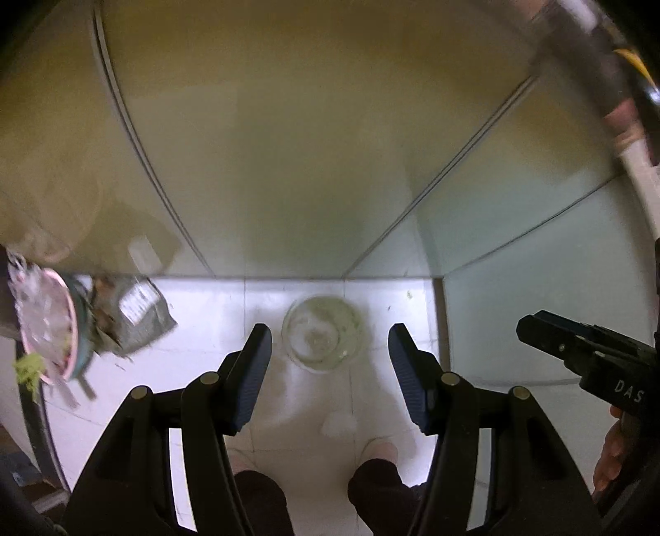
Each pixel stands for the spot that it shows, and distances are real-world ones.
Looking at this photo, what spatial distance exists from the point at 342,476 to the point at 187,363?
0.561 m

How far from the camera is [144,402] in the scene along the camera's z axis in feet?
0.183

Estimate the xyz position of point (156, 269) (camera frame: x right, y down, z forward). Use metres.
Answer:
(-0.444, 0.011, 0.539)

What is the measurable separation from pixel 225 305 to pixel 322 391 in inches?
14.27

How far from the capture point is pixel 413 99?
0.169 meters

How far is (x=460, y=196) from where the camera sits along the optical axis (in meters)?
0.319

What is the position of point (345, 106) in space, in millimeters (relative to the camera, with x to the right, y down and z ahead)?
(12, -131, 179)

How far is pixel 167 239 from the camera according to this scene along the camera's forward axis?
0.388 meters

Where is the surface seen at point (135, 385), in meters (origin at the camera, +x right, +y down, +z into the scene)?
(-0.566, 0.347, 0.510)

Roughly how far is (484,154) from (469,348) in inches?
23.82

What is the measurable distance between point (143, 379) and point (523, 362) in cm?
100.2

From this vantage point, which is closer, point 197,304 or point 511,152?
point 511,152

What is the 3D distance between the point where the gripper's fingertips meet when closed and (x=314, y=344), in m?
0.556

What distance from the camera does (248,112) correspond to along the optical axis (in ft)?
0.570

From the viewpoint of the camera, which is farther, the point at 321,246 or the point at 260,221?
the point at 321,246

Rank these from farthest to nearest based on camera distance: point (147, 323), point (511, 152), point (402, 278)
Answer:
1. point (402, 278)
2. point (147, 323)
3. point (511, 152)

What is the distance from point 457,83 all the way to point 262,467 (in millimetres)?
857

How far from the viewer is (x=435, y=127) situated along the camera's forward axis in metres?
0.199

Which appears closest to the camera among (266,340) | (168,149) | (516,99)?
(266,340)

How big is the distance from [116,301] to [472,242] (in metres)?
0.907

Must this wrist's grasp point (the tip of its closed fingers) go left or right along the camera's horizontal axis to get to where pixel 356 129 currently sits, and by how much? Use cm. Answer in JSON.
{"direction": "right", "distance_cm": 2.4}

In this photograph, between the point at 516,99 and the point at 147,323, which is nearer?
the point at 516,99

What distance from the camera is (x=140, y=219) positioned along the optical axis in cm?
30.8

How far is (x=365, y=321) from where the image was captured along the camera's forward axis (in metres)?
0.740

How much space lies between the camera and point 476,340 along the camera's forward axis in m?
0.616

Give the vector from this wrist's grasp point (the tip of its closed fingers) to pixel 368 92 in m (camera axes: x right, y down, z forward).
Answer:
(0.030, -0.171, 0.034)

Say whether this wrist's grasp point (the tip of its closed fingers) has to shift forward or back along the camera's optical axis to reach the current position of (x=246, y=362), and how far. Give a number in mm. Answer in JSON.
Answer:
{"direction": "back", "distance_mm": 45}
